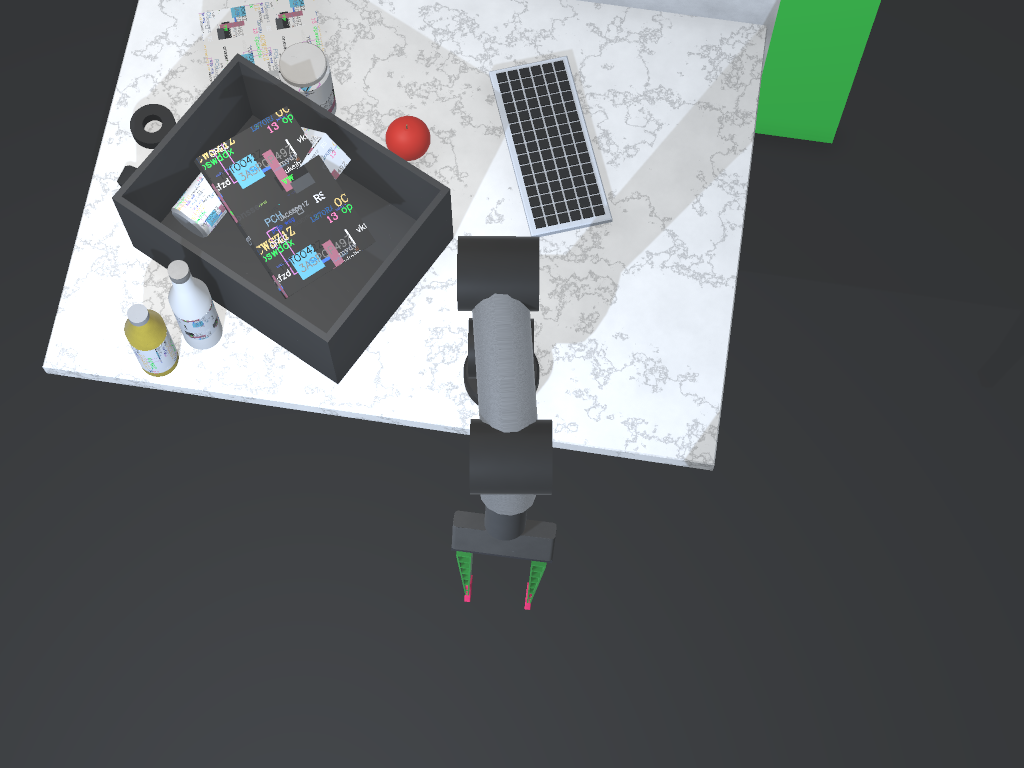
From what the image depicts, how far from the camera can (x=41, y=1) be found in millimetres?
4078

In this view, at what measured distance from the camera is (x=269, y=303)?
2.67 meters

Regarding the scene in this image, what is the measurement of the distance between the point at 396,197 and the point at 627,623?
3.647ft

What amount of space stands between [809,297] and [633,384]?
112.1 cm

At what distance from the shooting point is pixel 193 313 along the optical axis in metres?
2.70

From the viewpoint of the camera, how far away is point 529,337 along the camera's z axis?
7.047 ft

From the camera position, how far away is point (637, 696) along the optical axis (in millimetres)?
3535

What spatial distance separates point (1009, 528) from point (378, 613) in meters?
1.25

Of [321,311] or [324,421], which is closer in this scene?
[321,311]

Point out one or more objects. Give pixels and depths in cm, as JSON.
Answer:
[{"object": "book", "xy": [258, 33], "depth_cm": 299.9}, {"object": "jar", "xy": [308, 74], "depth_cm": 283.4}]

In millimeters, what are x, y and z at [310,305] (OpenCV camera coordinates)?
(-311, -121, 2852)

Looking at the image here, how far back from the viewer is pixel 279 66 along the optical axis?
111.82 inches

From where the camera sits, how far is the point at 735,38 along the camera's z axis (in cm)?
302.4

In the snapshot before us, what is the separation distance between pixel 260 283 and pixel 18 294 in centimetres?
115.3

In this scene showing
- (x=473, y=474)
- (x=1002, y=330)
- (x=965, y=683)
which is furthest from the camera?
(x=1002, y=330)

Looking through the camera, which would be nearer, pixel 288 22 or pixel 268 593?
pixel 288 22

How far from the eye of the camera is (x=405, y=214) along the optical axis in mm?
2907

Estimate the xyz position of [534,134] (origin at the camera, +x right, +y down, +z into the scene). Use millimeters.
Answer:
(36, -397, 2946)
